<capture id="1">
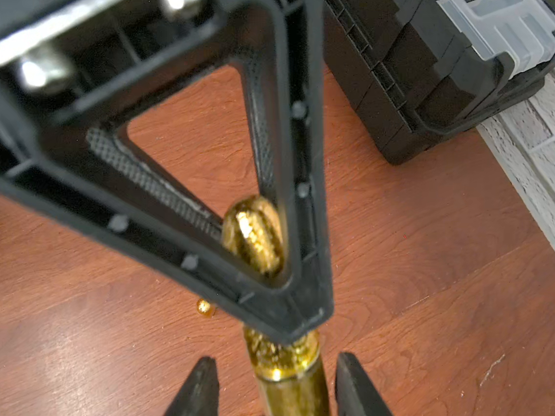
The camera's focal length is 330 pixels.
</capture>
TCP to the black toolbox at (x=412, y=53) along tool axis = 32.4 centimetres.
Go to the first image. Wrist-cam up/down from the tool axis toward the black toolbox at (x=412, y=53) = Up.
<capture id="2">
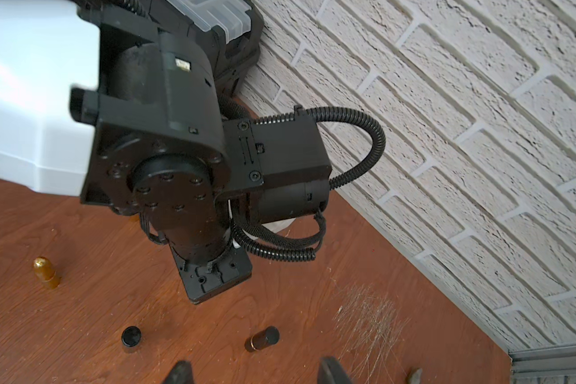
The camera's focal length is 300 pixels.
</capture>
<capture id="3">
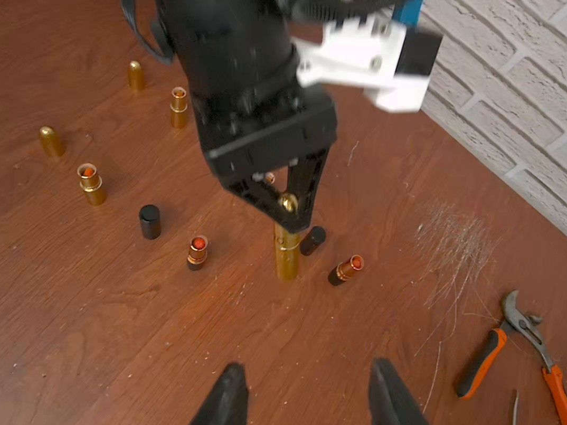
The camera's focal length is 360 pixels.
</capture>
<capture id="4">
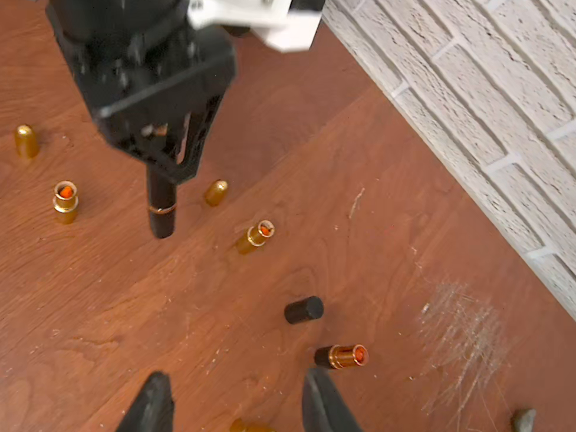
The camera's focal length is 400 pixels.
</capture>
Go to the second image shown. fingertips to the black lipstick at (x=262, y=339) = 30.6 centimetres.
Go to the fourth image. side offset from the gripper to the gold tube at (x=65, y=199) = Left by 15.7 centimetres.
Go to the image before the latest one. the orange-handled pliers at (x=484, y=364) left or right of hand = Right.
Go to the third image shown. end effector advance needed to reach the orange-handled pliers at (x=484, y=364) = 24.0 centimetres.
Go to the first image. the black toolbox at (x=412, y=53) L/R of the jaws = Right.
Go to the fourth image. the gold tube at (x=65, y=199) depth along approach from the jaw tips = 22.9 centimetres.
